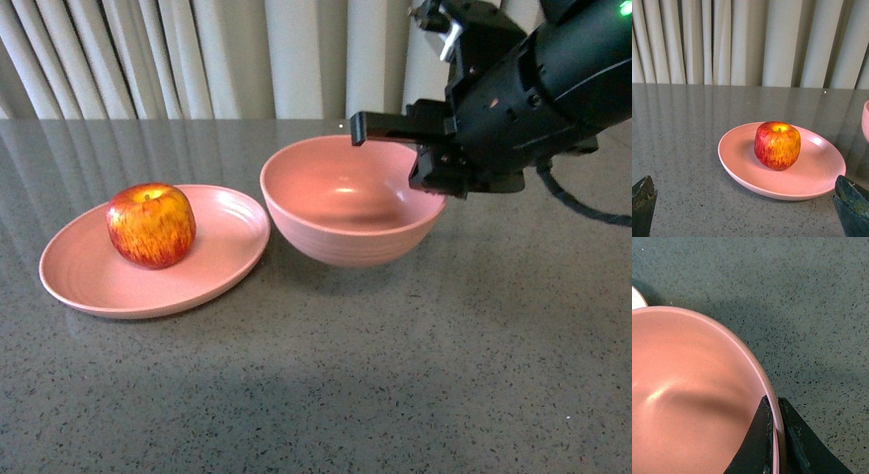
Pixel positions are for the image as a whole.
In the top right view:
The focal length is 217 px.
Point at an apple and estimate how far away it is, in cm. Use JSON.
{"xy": [778, 145], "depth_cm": 30.4}
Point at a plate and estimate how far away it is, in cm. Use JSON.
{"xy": [808, 181], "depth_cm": 31.8}
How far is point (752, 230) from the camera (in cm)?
25.0
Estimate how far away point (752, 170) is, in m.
0.337
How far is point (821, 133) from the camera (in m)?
0.461
